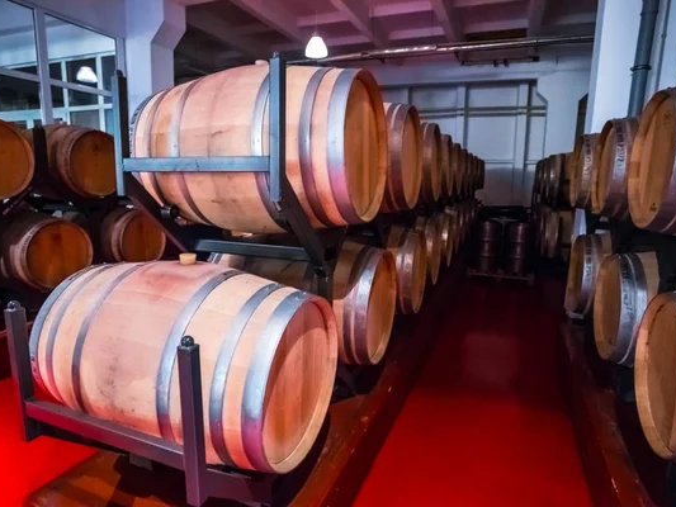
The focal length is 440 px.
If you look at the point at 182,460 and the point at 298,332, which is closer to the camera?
the point at 182,460

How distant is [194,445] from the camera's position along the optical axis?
1226mm

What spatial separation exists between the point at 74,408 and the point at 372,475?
147 cm

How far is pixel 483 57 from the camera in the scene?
9406 mm

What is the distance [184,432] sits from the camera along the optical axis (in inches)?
48.2

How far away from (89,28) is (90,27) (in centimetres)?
3

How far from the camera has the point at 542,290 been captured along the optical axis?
19.9ft

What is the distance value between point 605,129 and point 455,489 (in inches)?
104

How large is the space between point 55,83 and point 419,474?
684cm

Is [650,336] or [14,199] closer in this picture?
[650,336]

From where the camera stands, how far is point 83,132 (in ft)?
13.5

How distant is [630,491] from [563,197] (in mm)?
5252

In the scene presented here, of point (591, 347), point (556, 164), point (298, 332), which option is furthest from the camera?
point (556, 164)

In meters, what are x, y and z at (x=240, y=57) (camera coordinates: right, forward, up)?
(-2.29, 10.38, 4.59)

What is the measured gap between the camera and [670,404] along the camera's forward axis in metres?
1.60

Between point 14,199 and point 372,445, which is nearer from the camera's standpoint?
point 372,445

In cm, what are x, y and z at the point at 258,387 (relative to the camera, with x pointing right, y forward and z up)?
(-23, 129, -39)

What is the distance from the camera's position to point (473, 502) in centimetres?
213

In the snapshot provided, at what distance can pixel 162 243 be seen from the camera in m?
5.00

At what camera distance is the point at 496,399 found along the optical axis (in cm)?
314

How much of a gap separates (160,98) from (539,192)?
699cm

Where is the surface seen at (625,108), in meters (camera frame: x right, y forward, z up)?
(2.57, 3.92, 1.30)

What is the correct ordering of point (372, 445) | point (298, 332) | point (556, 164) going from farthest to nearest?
point (556, 164)
point (372, 445)
point (298, 332)
